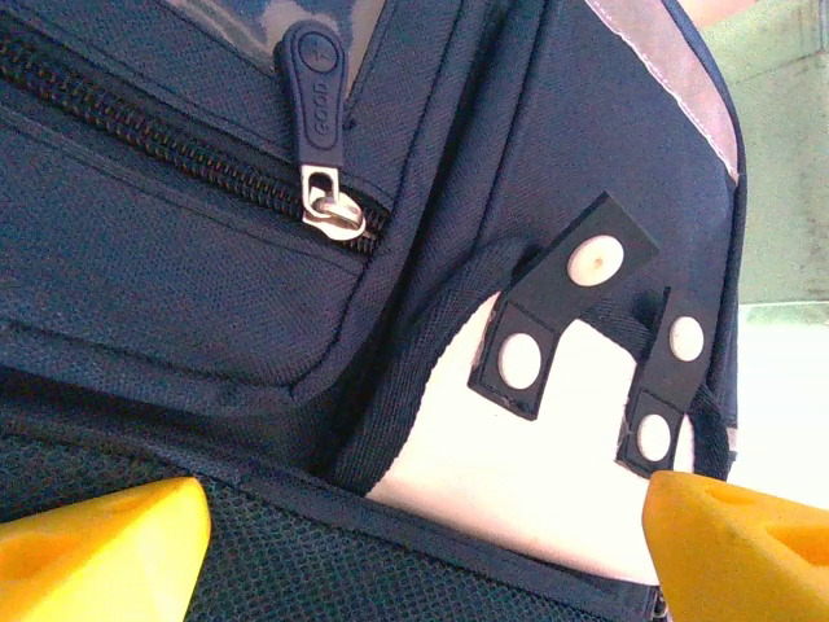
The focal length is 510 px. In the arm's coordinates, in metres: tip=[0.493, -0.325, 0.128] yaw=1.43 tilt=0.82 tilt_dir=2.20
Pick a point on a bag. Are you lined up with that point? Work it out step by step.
Bag: pixel (306, 279)
Spot straight below the gripper: (378, 483)
Offset right in the image ≈ -0.013 m
Offset up in the image ≈ 0.043 m
Image right, in the arm's axes = (cos(yaw), sin(yaw)) = (cos(1.43), sin(1.43)) = (0.140, 0.990)
Image up, in the arm's axes = (-sin(yaw), cos(yaw)) = (-0.990, 0.140)
Move = offset right * image right + offset up * image up = -0.013 * (0.140, 0.990) + 0.043 * (-0.990, 0.140) = (-0.044, -0.007) m
Goal = tip + move = (0.493, -0.325) + (-0.044, -0.007) = (0.449, -0.332) m
Distance to move = sqrt((-0.044)^2 + (-0.007)^2) = 0.045 m
Lined up (within 0.02 m)? 0.045 >= 0.02, so no
